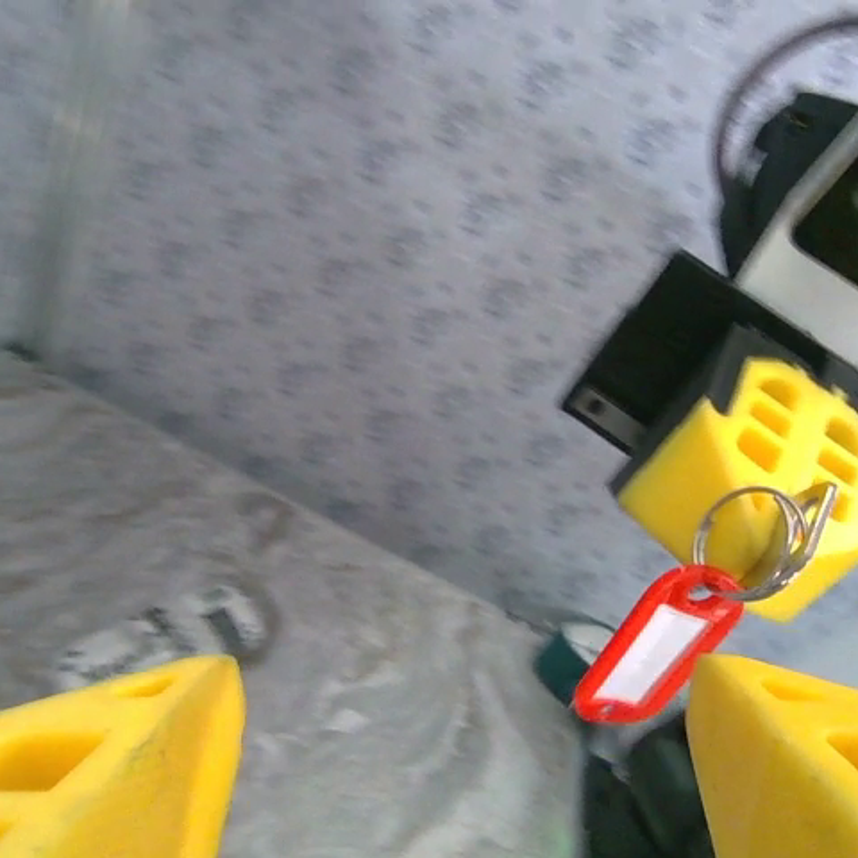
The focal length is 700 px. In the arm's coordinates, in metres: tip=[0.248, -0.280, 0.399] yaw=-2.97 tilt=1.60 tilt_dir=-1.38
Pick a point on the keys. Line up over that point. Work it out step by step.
Keys: at (656, 644)
Spot straight below the gripper: below the image
Gap right in the image ~ 0.047 m
Gap up in the image ~ 0.045 m
Image right, in the arm's axes = (cos(yaw), sin(yaw)) = (cos(-2.97), sin(-2.97)) = (-0.985, -0.171)
Image up, in the arm's axes = (-sin(yaw), cos(yaw)) = (0.171, -0.985)
Move = gap right * image right + gap up * image up = 0.047 * (-0.985, -0.171) + 0.045 * (0.171, -0.985) = (-0.039, -0.052) m
Goal = tip + move = (0.248, -0.280) + (-0.039, -0.052) = (0.209, -0.332) m
Length of the move = sqrt((-0.039)**2 + (-0.052)**2) = 0.065 m
Lined up to begin with (within 0.02 m)? 0.065 >= 0.02, so no
